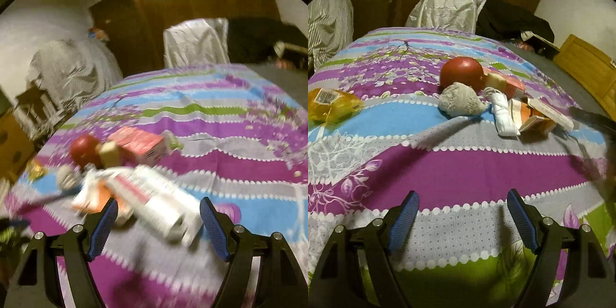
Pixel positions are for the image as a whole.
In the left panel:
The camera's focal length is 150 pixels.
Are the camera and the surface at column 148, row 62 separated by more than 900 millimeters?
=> yes
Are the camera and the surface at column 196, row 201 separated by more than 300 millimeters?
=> no
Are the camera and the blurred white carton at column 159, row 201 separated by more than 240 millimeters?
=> no
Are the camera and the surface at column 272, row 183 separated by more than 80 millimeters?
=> yes
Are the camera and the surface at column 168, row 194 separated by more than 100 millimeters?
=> yes
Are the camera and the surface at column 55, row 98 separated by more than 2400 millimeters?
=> no
